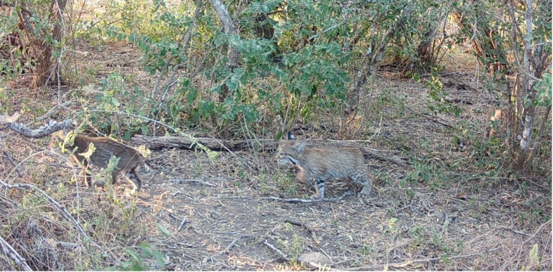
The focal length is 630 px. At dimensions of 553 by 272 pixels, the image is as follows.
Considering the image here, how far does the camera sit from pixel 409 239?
241 inches

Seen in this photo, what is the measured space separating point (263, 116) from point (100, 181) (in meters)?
2.37

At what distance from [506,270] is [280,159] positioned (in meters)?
2.78

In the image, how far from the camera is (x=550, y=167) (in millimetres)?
7633

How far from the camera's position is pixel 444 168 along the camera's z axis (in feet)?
26.1

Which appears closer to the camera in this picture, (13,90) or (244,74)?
(244,74)

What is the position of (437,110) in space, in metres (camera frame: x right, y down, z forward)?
(2.55, -0.40, 9.96)

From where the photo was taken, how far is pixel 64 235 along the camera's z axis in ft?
17.8

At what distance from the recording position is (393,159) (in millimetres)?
8094

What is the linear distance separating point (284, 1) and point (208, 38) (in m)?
1.19

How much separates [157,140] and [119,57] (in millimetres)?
3879

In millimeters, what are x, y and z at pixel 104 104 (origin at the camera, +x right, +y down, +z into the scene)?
(-1588, -294, 5785)

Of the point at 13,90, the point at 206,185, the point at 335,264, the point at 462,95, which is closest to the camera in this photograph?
the point at 335,264

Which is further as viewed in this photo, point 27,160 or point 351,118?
point 351,118

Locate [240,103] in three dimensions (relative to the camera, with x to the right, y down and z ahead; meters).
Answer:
(-0.42, -0.38, 7.30)

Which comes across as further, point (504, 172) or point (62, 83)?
point (62, 83)

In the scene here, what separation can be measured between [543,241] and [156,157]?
4.44 meters

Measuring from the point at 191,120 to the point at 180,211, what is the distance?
1976 millimetres

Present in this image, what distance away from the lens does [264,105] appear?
328 inches

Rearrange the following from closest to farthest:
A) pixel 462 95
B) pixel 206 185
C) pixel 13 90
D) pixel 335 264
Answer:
pixel 335 264 → pixel 206 185 → pixel 13 90 → pixel 462 95

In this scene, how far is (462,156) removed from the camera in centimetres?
827

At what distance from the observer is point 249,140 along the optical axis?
313 inches

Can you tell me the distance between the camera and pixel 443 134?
914 cm
